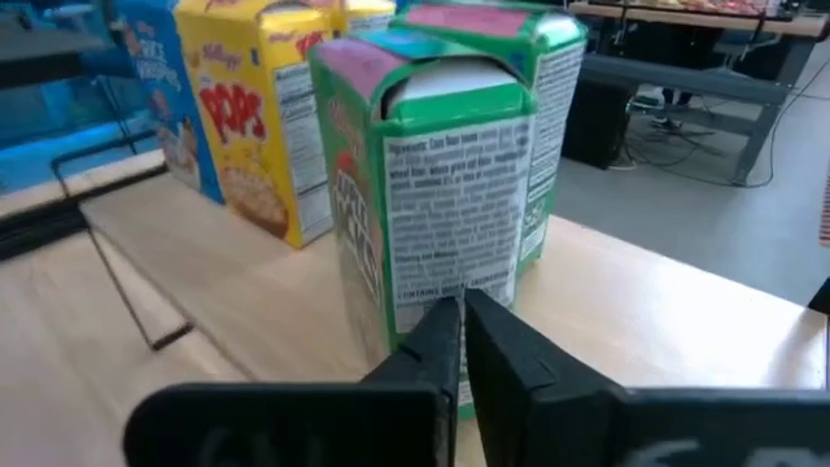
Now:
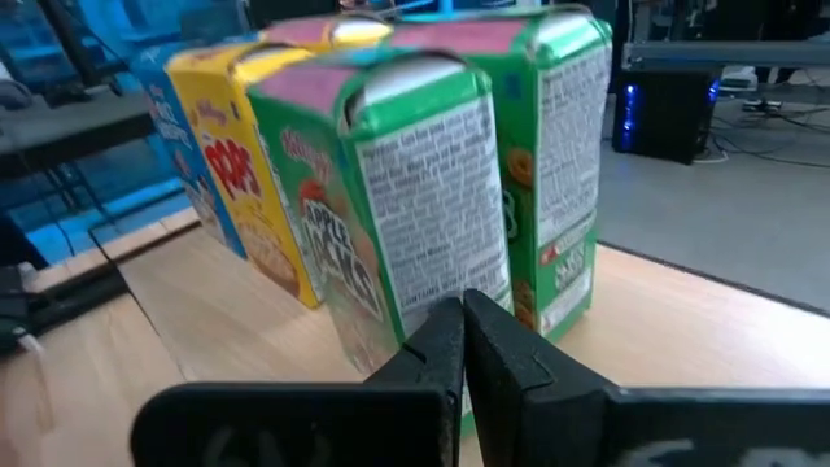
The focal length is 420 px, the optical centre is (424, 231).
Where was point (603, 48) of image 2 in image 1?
[580, 44]
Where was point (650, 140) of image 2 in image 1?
[576, 145]
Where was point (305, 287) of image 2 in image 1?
[293, 228]
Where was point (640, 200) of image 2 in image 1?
[560, 198]
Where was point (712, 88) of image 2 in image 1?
[628, 103]
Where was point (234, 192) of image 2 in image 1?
[228, 135]
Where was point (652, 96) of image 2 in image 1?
[583, 104]
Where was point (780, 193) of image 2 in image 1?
[674, 202]
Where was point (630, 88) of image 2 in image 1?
hidden
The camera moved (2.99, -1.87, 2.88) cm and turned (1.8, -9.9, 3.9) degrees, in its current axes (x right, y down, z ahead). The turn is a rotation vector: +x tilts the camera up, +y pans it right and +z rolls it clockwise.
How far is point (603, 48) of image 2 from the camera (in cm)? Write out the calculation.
In image 1: (580, 44)
Lens distortion: small
Corrected for the turn = (580, 44) rotated by (-1.8, 9.9, -3.9) degrees = (652, 32)
Disparity in x = 652 - 603 = 49 px
Pixels from centre = 652 - 424 = 228 px
Depth = (focal length * move right - pixels from centre * move ahead) / disparity = (420 * 2.99 - 228 * 2.88) / 49 = (1255.8 - 656.64) / 49 = 599.16 / 49 = 12.2 cm
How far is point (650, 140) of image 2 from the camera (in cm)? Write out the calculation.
In image 1: (576, 145)
Lens distortion: small
Corrected for the turn = (576, 145) rotated by (-1.8, 9.9, -3.9) degrees = (657, 139)
Disparity in x = 657 - 650 = 7 px, too small to triangulate
Depth by eye: about 245.5 cm
